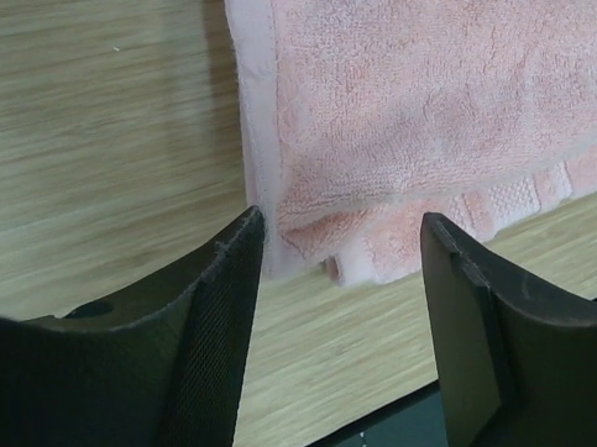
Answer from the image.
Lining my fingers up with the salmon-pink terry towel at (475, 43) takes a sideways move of 5.4 cm right.
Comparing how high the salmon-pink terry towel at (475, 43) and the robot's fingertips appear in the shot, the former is higher.
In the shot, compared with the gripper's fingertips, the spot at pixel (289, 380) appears lower.
